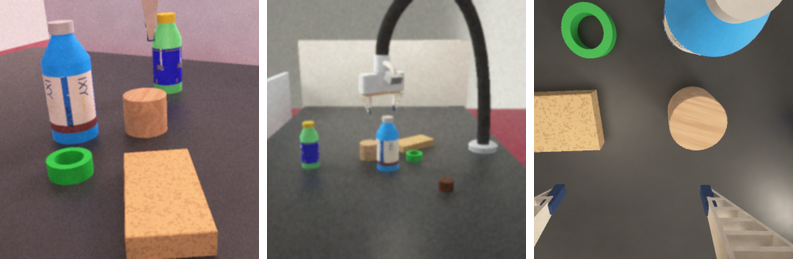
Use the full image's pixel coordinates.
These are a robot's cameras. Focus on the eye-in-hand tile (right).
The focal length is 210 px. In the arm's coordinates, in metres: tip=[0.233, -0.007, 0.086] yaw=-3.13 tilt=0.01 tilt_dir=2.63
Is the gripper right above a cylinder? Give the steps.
Cylinder: at (696, 118)
Where the gripper would land: (646, 117)
Gap right in the image ≈ 0.050 m
Gap up in the image ≈ 0.014 m
Image right, in the arm's axes = (cos(yaw), sin(yaw)) = (cos(-3.13), sin(-3.13)) = (-1.000, -0.012)
Image up, in the arm's axes = (-sin(yaw), cos(yaw)) = (0.012, -1.000)
Move = gap right × image right + gap up × image up = 0.050 × (-1.000, -0.012) + 0.014 × (0.012, -1.000) = (-0.050, -0.015) m
Target = tip + move = (0.233, -0.007) + (-0.050, -0.015) = (0.183, -0.022) m
Length of the move = √((-0.050)² + (-0.015)²) = 0.052 m
Lined up (within 0.02 m)? 0.052 ≥ 0.02, so no
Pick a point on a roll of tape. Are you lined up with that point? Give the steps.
Roll of tape: at (572, 29)
Where the gripper would land: (646, 117)
Gap right in the image ≈ -0.070 m
Gap up in the image ≈ 0.095 m
Image right, in the arm's axes = (cos(yaw), sin(yaw)) = (cos(-3.13), sin(-3.13)) = (-1.000, -0.012)
Image up, in the arm's axes = (-sin(yaw), cos(yaw)) = (0.012, -1.000)
Move = gap right × image right + gap up × image up = -0.070 × (-1.000, -0.012) + 0.095 × (0.012, -1.000) = (0.071, -0.094) m
Target = tip + move = (0.233, -0.007) + (0.071, -0.094) = (0.304, -0.101) m
Length of the move = √(0.071² + (-0.094)²) = 0.118 m
Lined up (within 0.02 m)? 0.118 ≥ 0.02, so no
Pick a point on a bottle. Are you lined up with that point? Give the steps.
Bottle: at (711, 29)
Where the gripper would land: (646, 117)
Gap right in the image ≈ 0.042 m
Gap up in the image ≈ 0.088 m
Image right, in the arm's axes = (cos(yaw), sin(yaw)) = (cos(-3.13), sin(-3.13)) = (-1.000, -0.012)
Image up, in the arm's axes = (-sin(yaw), cos(yaw)) = (0.012, -1.000)
Move = gap right × image right + gap up × image up = 0.042 × (-1.000, -0.012) + 0.088 × (0.012, -1.000) = (-0.041, -0.089) m
Target = tip + move = (0.233, -0.007) + (-0.041, -0.089) = (0.192, -0.096) m
Length of the move = √((-0.041)² + (-0.089)²) = 0.098 m
Lined up (within 0.02 m)? 0.098 ≥ 0.02, so no
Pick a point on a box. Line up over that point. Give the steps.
Box: at (538, 121)
Where the gripper would land: (646, 117)
Gap right in the image ≈ -0.119 m
Gap up in the image ≈ 0.003 m
Image right, in the arm's axes = (cos(yaw), sin(yaw)) = (cos(-3.13), sin(-3.13)) = (-1.000, -0.012)
Image up, in the arm's axes = (-sin(yaw), cos(yaw)) = (0.012, -1.000)
Move = gap right × image right + gap up × image up = -0.119 × (-1.000, -0.012) + 0.003 × (0.012, -1.000) = (0.119, -0.002) m
Target = tip + move = (0.233, -0.007) + (0.119, -0.002) = (0.352, -0.009) m
Length of the move = √(0.119² + (-0.002)²) = 0.119 m
Lined up to begin with (within 0.02 m)? 0.119 ≥ 0.02, so no
